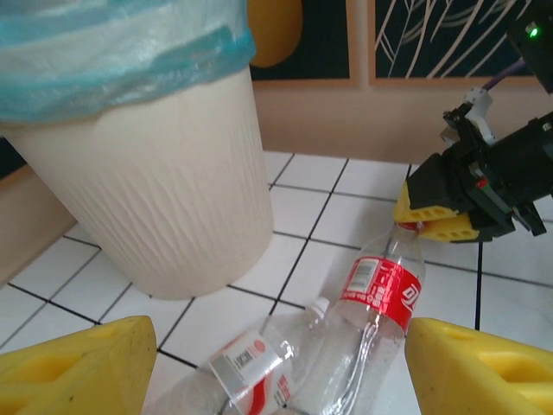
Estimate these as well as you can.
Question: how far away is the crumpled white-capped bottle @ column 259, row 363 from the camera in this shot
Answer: It's 275 mm away.

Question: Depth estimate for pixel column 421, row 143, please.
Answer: The camera is 574 mm from pixel column 421, row 143.

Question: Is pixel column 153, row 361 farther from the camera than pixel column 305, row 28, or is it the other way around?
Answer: It's pixel column 305, row 28.

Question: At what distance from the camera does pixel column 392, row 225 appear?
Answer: 446 mm.

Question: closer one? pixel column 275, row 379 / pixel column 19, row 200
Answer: Pixel column 275, row 379 is closest.

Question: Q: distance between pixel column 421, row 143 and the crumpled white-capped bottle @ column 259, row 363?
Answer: Best guess: 461 mm.

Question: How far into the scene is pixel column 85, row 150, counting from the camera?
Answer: Estimated at 260 mm.

